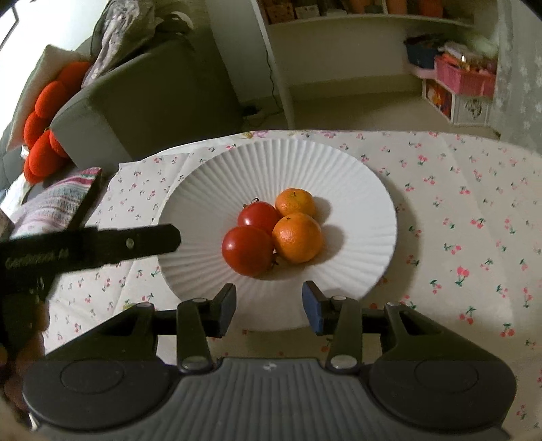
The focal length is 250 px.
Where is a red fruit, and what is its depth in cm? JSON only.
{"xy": [247, 247], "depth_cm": 18.8}
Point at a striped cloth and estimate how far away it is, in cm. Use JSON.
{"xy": [63, 206], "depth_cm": 36.1}
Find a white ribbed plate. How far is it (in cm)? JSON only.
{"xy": [356, 213], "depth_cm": 21.5}
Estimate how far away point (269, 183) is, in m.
0.264
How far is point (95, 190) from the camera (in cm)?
42.4
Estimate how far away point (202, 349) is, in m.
0.063
